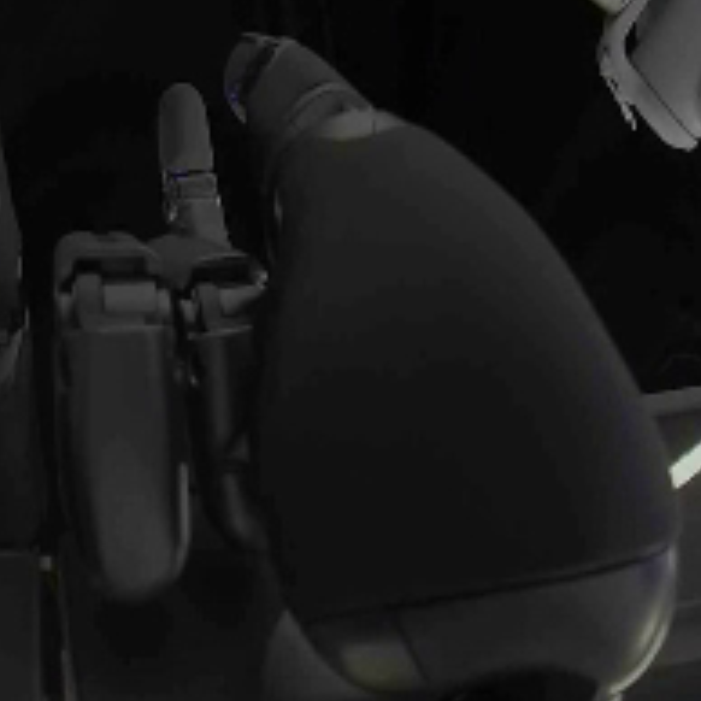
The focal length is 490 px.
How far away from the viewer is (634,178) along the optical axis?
3.332 feet

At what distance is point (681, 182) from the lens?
1.00 metres

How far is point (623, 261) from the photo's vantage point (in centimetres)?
110.2

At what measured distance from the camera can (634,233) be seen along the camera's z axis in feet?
3.51

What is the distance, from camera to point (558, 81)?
3.147 feet

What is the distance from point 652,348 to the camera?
3.931 ft
